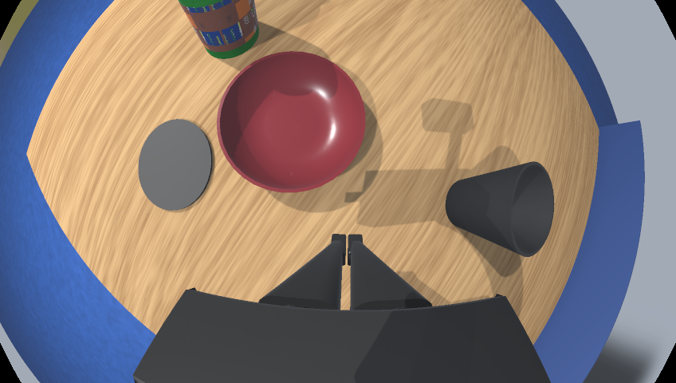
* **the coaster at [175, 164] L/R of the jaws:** Left
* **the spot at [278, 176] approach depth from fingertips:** 79 mm
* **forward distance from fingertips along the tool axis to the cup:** 42 mm
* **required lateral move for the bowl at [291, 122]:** Left
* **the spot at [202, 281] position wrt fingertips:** 149 mm to the left, 89 mm down and 32 mm forward
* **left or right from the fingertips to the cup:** Right
